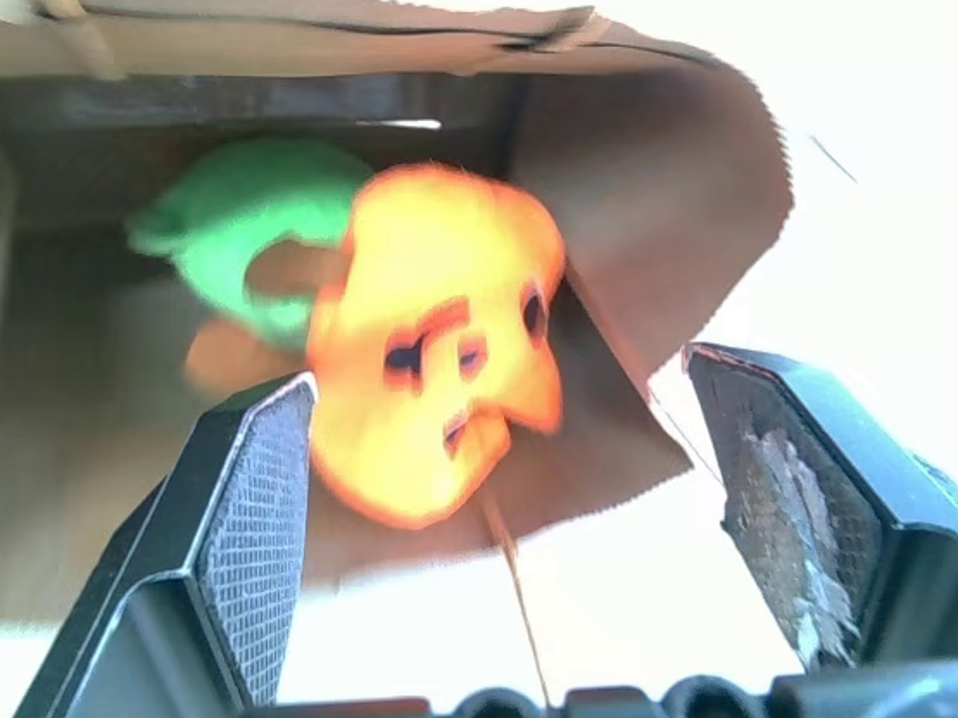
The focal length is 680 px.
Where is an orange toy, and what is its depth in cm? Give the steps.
Position in the image: (428, 346)
Edge pixels: (308, 343), (549, 349)
Size in the image = √((549 − 308)² + (349 − 343)²) = 241 px
True size ≈ 6.3 cm
Depth = focal length × true size / size in the image = 680 × 6.3 / 241 = 17.8 cm
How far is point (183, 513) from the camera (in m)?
0.066
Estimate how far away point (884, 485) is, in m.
0.063
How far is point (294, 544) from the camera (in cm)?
8.9
